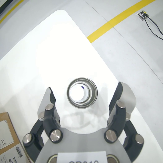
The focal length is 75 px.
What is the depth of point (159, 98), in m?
0.676
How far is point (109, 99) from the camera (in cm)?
18.5
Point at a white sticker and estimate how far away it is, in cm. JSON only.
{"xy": [82, 157], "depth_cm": 4.9}
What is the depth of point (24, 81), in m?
0.224
